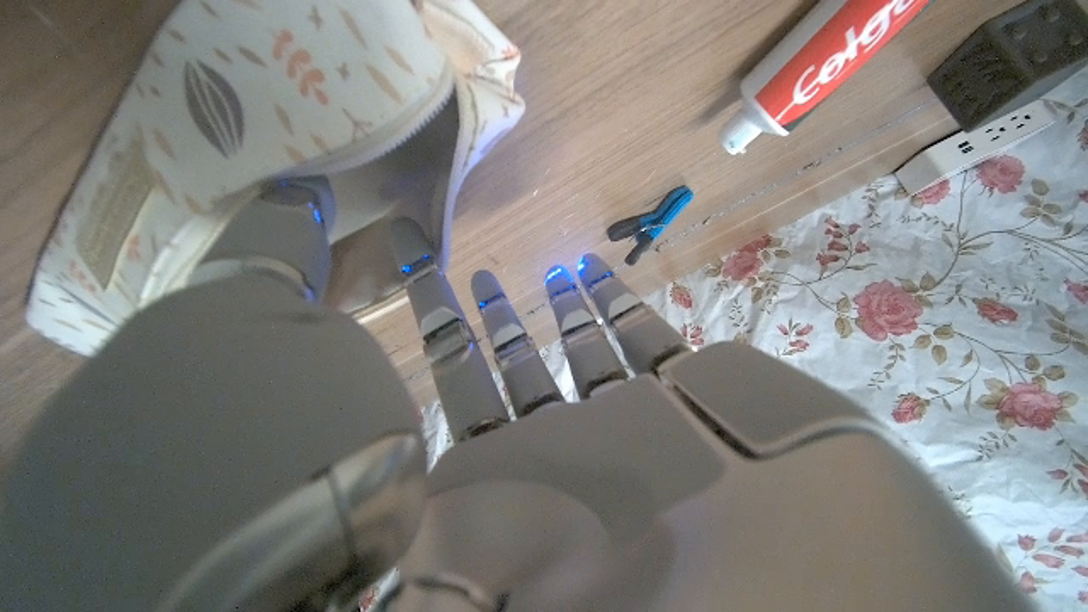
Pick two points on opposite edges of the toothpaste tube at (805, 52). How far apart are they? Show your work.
Actual span ≈ 3.3 cm
Endpoints: (788, 34), (837, 86)
Span in the image = √((837 - 788)² + (86 - 34)²) = 71 px
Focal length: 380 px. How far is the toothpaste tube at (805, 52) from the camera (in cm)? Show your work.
Depth = focal length × actual span / span in the image = 380 × 3.3 / 71 = 17.7 cm
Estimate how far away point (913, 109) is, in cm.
37.6
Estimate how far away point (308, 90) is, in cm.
9.5
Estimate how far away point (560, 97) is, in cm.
16.7
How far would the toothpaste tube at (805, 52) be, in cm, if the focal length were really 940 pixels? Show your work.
Depth = focal length × actual span / span in the image = 940 × 3.3 / 71 = 43.7 cm
